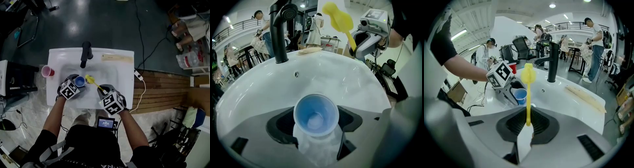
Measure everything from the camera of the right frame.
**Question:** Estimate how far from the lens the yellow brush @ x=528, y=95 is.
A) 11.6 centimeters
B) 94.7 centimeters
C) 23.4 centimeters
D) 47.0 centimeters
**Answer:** A

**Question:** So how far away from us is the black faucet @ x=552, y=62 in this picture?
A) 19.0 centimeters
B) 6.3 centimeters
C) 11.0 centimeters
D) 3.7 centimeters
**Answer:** A

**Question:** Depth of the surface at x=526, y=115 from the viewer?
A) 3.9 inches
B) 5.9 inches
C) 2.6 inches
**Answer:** A

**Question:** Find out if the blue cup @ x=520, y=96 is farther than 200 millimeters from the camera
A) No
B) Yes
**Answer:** B

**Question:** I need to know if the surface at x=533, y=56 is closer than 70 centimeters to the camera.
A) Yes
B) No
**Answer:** B

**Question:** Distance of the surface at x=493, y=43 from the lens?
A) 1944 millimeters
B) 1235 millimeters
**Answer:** A

